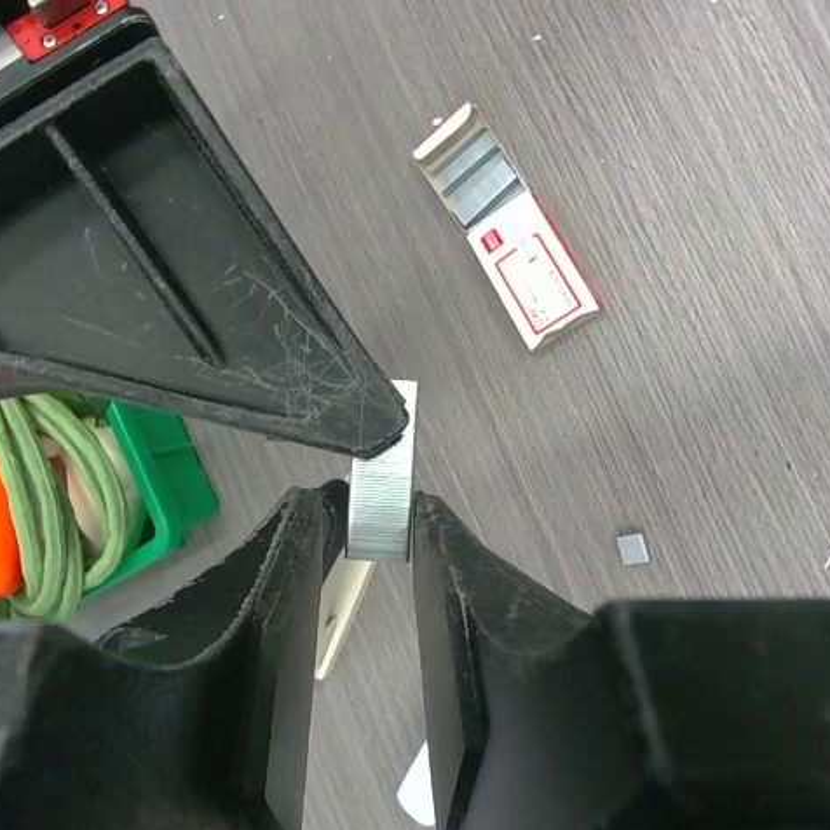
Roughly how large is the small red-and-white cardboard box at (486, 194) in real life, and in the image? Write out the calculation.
True size ≈ 12.3 cm
Edges: (444, 122), (566, 327)
Size in the image = √((566 − 444)² + (327 − 122)²) = 239 px
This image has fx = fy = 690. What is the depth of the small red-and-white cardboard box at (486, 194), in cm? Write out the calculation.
Distance = focal length × true size / size in the image = 690 × 12.3 / 239 = 35.5 cm
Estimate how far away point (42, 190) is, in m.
0.124
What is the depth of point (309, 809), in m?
0.470
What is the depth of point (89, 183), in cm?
11.6
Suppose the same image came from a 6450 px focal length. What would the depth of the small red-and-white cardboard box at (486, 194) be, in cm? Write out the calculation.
Distance = focal length × true size / size in the image = 6450 × 12.3 / 239 = 331.9 cm
